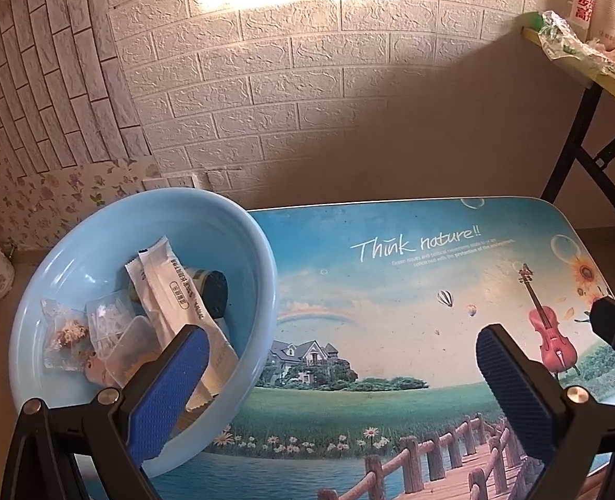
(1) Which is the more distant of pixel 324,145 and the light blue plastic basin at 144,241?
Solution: Pixel 324,145
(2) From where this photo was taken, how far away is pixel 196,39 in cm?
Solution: 53.1 centimetres
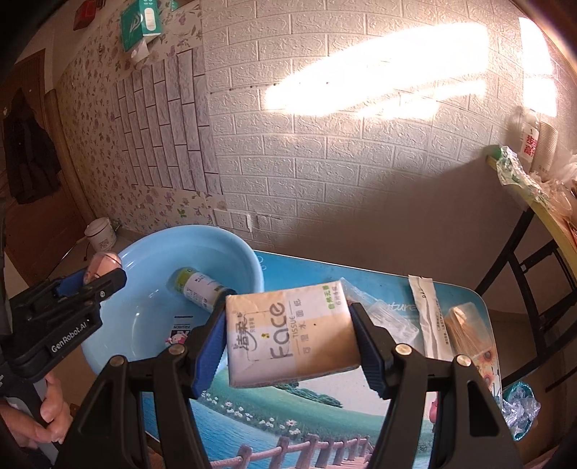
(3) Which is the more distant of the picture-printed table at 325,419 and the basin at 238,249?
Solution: The basin
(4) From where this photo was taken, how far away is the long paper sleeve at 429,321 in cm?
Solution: 26.6 centimetres
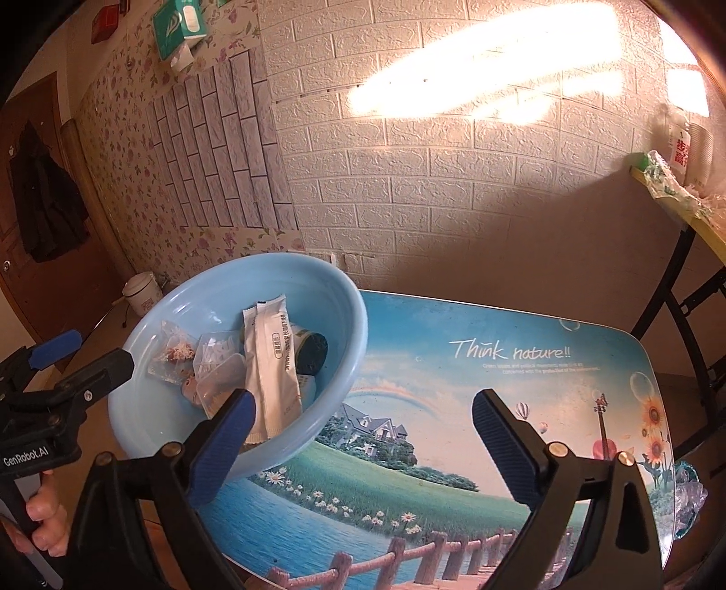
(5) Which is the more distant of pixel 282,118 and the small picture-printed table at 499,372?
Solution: Pixel 282,118
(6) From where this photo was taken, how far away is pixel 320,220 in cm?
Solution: 77.6 centimetres
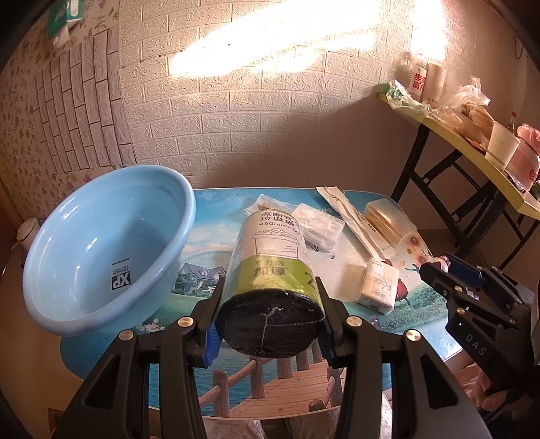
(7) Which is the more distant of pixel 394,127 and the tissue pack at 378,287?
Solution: Pixel 394,127
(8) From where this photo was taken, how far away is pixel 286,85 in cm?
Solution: 53.8 centimetres
